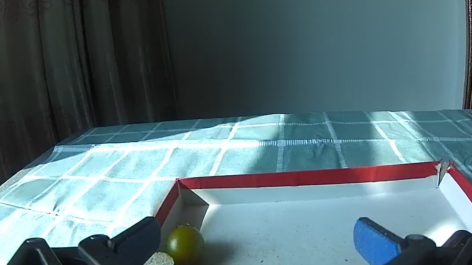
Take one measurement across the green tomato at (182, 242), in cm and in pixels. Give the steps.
Physical size ≈ 3.4 cm
Edge pixels: (171, 231), (199, 259)
Apparent size = √((199 - 171)² + (259 - 231)²) = 40 px
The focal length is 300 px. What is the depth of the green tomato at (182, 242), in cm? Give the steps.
Distance from the camera = focal length × physical size / apparent size = 300 × 3.4 / 40 = 25.5 cm
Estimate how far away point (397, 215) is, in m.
0.28
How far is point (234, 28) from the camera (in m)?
1.13
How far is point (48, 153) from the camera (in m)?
0.52
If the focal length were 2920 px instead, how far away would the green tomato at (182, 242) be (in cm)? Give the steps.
Distance from the camera = focal length × physical size / apparent size = 2920 × 3.4 / 40 = 248.2 cm
